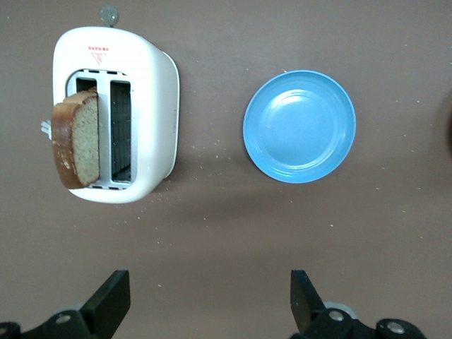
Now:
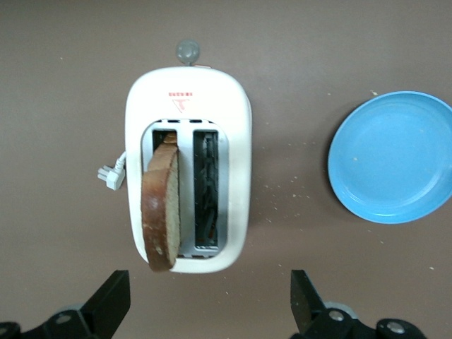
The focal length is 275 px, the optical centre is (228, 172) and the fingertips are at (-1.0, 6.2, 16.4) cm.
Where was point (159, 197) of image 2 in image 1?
[67, 121]
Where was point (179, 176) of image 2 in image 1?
[98, 119]
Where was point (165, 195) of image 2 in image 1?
[73, 121]
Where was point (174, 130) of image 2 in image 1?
[94, 79]
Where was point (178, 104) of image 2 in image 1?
[96, 57]
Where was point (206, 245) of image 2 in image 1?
[122, 180]
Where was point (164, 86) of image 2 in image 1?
[84, 41]
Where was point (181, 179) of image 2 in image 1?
[100, 121]
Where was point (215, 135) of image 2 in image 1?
[128, 86]
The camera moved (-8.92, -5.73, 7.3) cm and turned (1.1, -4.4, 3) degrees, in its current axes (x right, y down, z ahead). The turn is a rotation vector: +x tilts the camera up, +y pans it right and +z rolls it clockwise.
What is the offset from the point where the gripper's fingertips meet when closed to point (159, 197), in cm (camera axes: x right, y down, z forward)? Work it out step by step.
Same point in image 1: (67, 121)
Lens distortion: small
Without the rotation = (67, 121) rotated by (-1.1, 4.4, -3) degrees = (92, 136)
Parallax in x = 92 - 159 = -67 px
Pixels from centre = 92 - 228 = -136 px
Depth = (focal length * move right - pixels from centre * move ahead) / parallax = (275 * (-8.92) - (-136) * 7.3) / (-67) = (-2453 - (-992.8)) / (-67) = -1460.2 / (-67) = 21.8 cm
Right of the camera = (x - centre x) * depth / focal length = (159 - 228) * 21.8 / 275 = -5.5 cm
Down from the camera = (y - centre y) * depth / focal length = (197 - 172) * 21.8 / 275 = 2.0 cm
From the fingertips = (right, down, depth) - fingertips = (-5.5, 2.0, 21.8) - (-1.0, 6.2, 16.4) = (-4.5, -4.2, 5.4) cm
Is that point where the fingertips would close? no
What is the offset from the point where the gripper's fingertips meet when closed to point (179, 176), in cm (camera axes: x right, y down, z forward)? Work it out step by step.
Same point in image 1: (98, 119)
Lens distortion: small
Without the rotation = (98, 119) rotated by (-1.1, 4.4, -3) degrees = (121, 132)
Parallax in x = 121 - 179 = -58 px
Pixels from centre = 121 - 228 = -107 px
Depth = (focal length * move right - pixels from centre * move ahead) / parallax = (275 * (-8.92) - (-107) * 7.3) / (-58) = (-2453 - (-781.1)) / (-58) = -1671.9 / (-58) = 28.8 cm
Right of the camera = (x - centre x) * depth / focal length = (179 - 228) * 28.8 / 275 = -5.1 cm
Down from the camera = (y - centre y) * depth / focal length = (176 - 172) * 28.8 / 275 = 0.4 cm
From the fingertips = (right, down, depth) - fingertips = (-5.1, 0.4, 28.8) - (-1.0, 6.2, 16.4) = (-4.1, -5.8, 12.4) cm
Is that point where the fingertips would close? no
